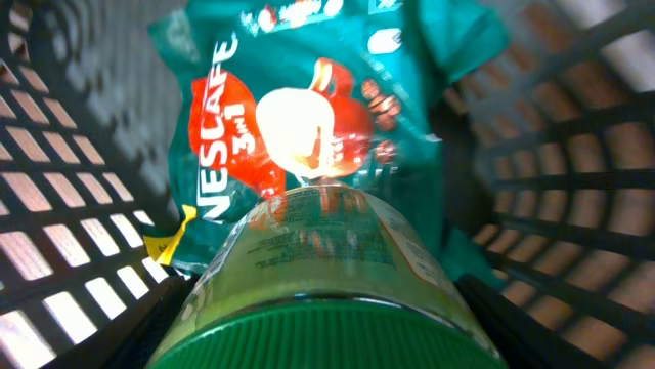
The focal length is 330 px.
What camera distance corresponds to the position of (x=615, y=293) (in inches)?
5.43

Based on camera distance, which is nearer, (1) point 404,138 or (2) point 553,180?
(1) point 404,138

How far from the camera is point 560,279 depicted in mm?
163

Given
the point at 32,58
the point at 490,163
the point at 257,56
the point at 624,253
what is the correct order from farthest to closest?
1. the point at 32,58
2. the point at 490,163
3. the point at 257,56
4. the point at 624,253

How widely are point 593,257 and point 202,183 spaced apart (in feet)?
0.71

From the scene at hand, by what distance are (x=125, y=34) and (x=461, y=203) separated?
31.0 cm

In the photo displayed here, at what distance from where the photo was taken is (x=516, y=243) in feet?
0.66

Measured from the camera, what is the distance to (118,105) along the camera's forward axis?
284mm

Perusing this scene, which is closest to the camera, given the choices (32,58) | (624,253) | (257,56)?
(624,253)

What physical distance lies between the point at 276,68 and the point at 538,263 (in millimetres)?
182

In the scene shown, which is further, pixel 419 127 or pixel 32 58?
pixel 32 58

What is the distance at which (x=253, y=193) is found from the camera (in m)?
0.20

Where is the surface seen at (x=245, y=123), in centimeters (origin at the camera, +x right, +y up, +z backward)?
(-4.8, 3.6, -20.1)

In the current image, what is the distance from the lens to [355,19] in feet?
0.55

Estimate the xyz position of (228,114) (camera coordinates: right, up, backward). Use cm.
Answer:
(-5.9, 4.2, -20.4)

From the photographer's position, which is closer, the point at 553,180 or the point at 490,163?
the point at 553,180

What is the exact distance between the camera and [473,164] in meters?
0.25

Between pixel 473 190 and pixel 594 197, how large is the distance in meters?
0.08

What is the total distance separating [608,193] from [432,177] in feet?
0.29

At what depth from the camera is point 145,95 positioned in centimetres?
28.1

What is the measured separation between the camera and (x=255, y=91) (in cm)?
19.9

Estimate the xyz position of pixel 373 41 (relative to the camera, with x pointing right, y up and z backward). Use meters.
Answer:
(0.024, 0.071, -0.166)

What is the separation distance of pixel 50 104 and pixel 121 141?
58 mm
